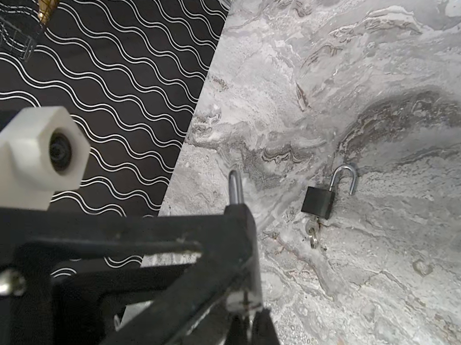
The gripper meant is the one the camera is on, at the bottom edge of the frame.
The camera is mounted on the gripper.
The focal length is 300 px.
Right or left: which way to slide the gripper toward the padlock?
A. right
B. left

A. right

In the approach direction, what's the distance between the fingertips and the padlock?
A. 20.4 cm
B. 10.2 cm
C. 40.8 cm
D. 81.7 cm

A. 20.4 cm

